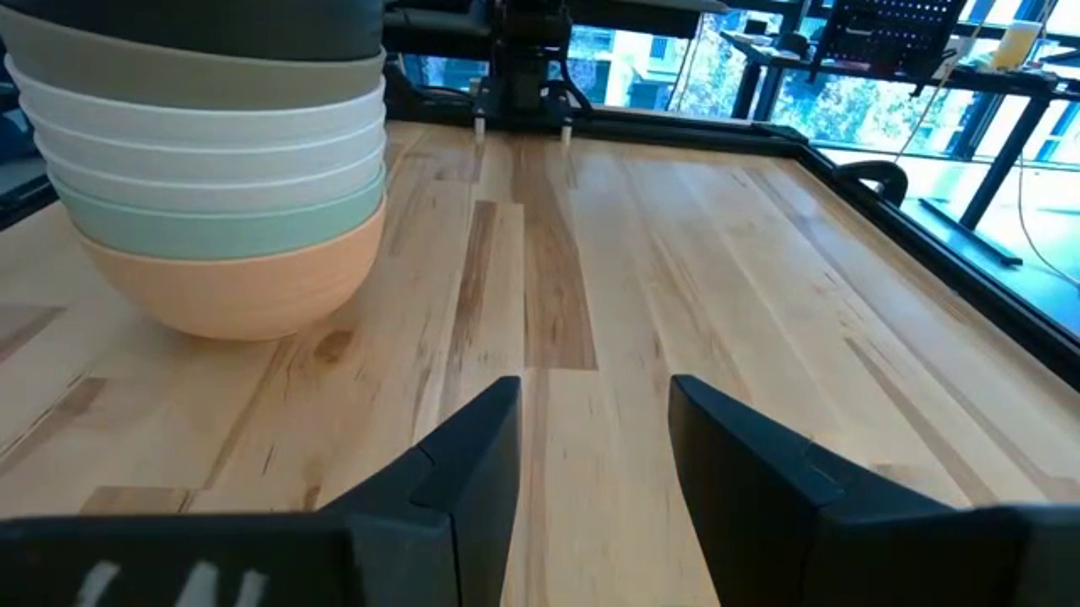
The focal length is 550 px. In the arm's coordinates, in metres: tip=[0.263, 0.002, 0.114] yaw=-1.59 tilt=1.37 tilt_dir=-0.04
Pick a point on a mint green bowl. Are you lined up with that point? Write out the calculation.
Mint green bowl: at (166, 235)
Spot straight below the gripper: below the image
Error right in the image: about -0.168 m
Error up in the image: about 0.126 m
Image right, in the arm's axes = (cos(yaw), sin(yaw)) = (cos(-1.59), sin(-1.59)) = (-0.019, -1.000)
Image up, in the arm's axes = (-sin(yaw), cos(yaw)) = (1.000, -0.019)
Move = error right * image right + error up * image up = -0.168 * (-0.019, -1.000) + 0.126 * (1.000, -0.019) = (0.129, 0.166) m
Goal = tip + move = (0.263, 0.002) + (0.129, 0.166) = (0.392, 0.168) m
Distance to move = sqrt(0.129^2 + 0.166^2) = 0.210 m
Lined up (within 0.02 m)? 0.210 >= 0.02, so no
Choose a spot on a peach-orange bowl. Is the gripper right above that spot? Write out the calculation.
Peach-orange bowl: at (253, 297)
Spot straight below the gripper: below the image
Error right in the image: about -0.142 m
Error up in the image: about 0.134 m
Image right, in the arm's axes = (cos(yaw), sin(yaw)) = (cos(-1.59), sin(-1.59)) = (-0.019, -1.000)
Image up, in the arm's axes = (-sin(yaw), cos(yaw)) = (1.000, -0.019)
Move = error right * image right + error up * image up = -0.142 * (-0.019, -1.000) + 0.134 * (1.000, -0.019) = (0.137, 0.139) m
Goal = tip + move = (0.263, 0.002) + (0.137, 0.139) = (0.400, 0.141) m
Distance to move = sqrt(0.137^2 + 0.139^2) = 0.195 m
Lined up (within 0.02 m)? 0.195 >= 0.02, so no
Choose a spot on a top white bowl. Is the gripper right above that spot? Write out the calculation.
Top white bowl: at (223, 128)
Spot straight below the gripper: below the image
Error right in the image: about -0.140 m
Error up in the image: about 0.132 m
Image right, in the arm's axes = (cos(yaw), sin(yaw)) = (cos(-1.59), sin(-1.59)) = (-0.019, -1.000)
Image up, in the arm's axes = (-sin(yaw), cos(yaw)) = (1.000, -0.019)
Move = error right * image right + error up * image up = -0.140 * (-0.019, -1.000) + 0.132 * (1.000, -0.019) = (0.135, 0.137) m
Goal = tip + move = (0.263, 0.002) + (0.135, 0.137) = (0.398, 0.139) m
Distance to move = sqrt(0.135^2 + 0.137^2) = 0.192 m
Lined up (within 0.02 m)? 0.192 >= 0.02, so no
